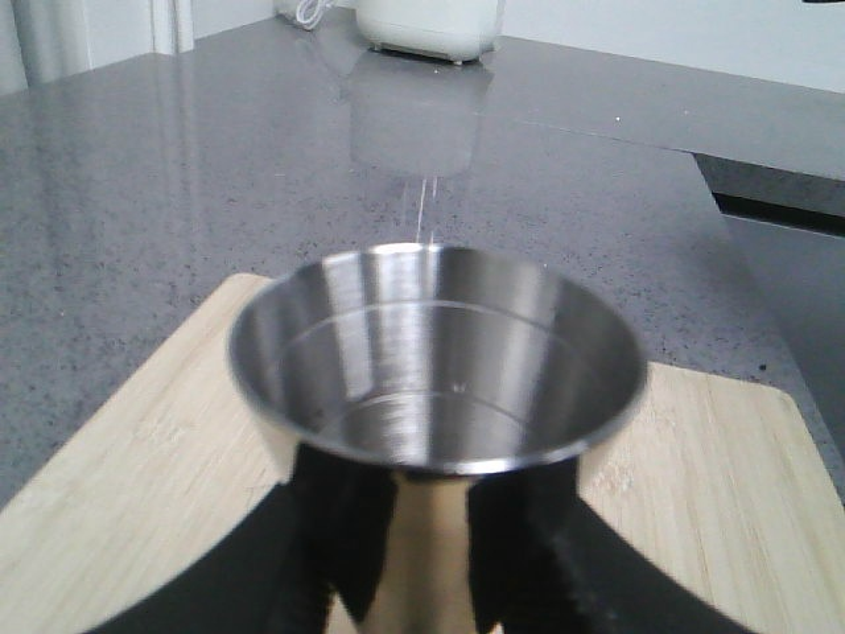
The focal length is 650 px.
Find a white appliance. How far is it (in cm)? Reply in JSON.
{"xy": [429, 27], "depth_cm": 90.1}
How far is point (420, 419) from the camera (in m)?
0.092
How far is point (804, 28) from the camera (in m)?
1.173
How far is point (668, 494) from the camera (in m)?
0.241
